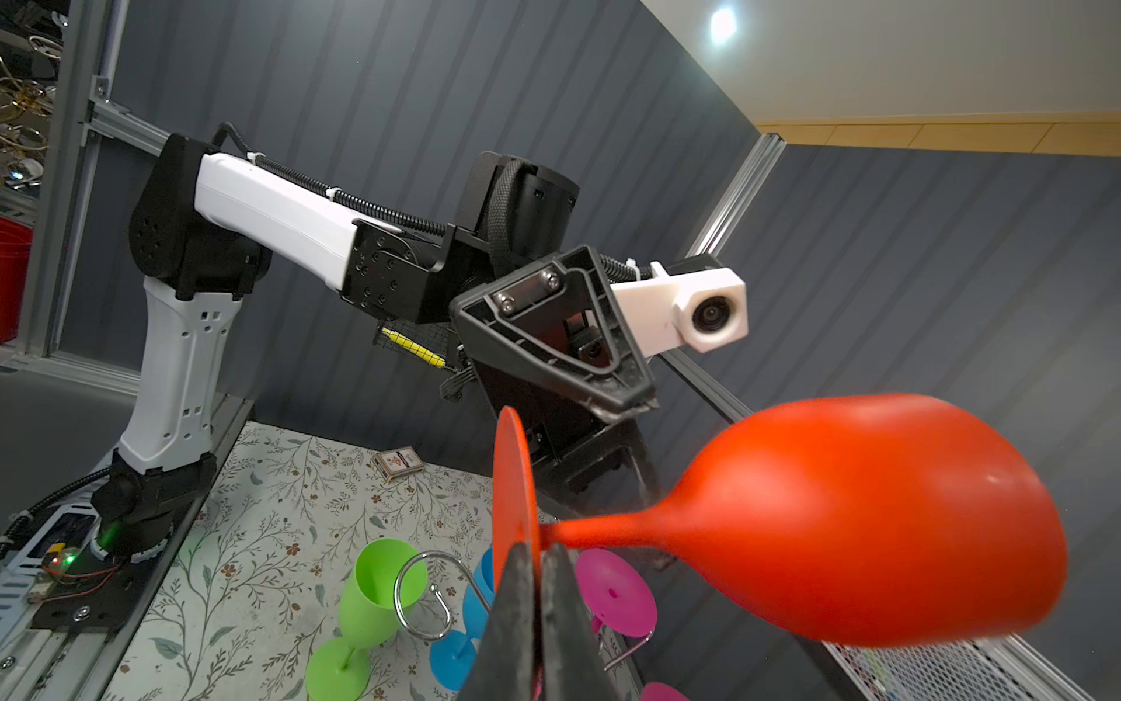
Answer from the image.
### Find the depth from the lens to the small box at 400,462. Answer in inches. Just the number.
32

